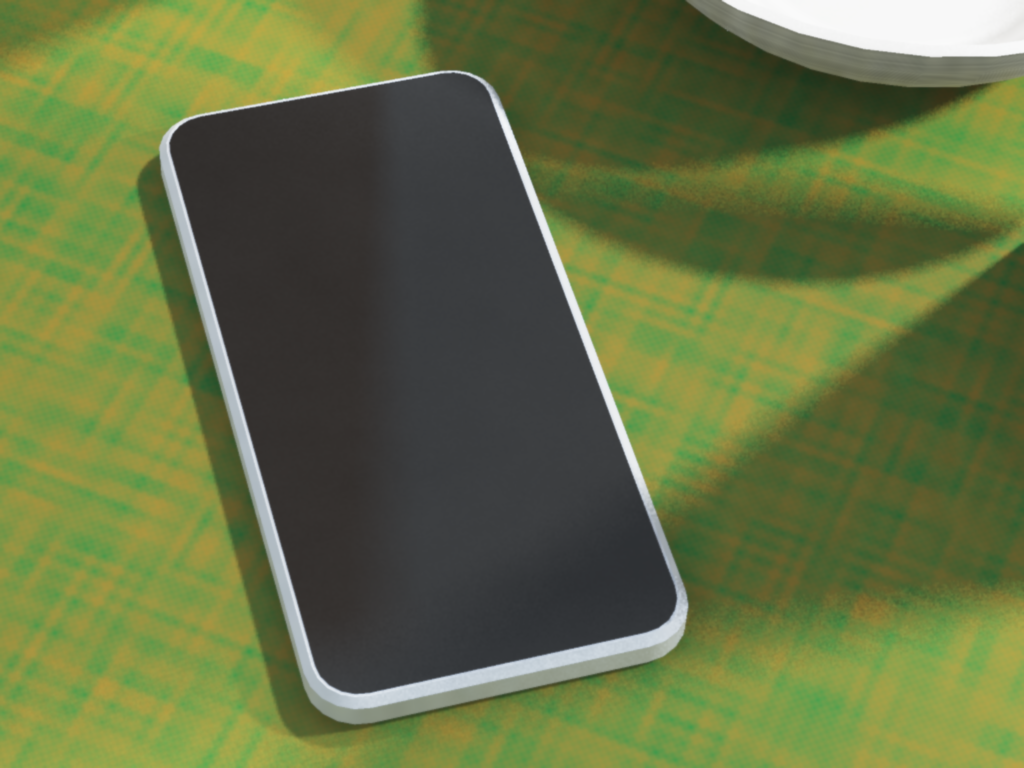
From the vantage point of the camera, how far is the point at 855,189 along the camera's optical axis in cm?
60.9

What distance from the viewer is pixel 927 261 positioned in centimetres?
59.8

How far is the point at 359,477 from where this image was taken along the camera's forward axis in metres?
0.550

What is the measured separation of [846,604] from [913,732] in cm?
2.9

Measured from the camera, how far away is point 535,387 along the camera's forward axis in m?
0.564

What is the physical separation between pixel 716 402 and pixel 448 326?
5.3 centimetres

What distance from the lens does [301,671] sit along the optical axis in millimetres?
529

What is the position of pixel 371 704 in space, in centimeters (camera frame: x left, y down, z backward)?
(2.4, 5.6, -52.2)

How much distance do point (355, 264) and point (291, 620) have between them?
8.2 centimetres

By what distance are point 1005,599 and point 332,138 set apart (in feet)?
0.536

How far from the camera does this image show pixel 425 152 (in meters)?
0.601

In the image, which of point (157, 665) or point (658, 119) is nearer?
point (157, 665)

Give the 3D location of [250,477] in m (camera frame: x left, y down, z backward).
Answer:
(0.048, 0.017, -0.551)

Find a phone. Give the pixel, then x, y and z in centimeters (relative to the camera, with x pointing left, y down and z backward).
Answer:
(416, 400), at (1.8, 0.3, -56.2)

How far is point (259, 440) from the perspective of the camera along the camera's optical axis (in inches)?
21.84

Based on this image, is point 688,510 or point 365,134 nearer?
point 688,510

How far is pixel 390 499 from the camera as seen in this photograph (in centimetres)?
54.7
